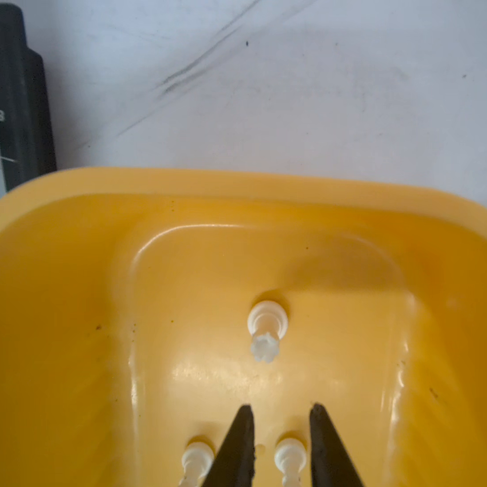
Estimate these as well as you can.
the pawn less than 3 inches from the end effector fingertips
Yes or no? Answer: yes
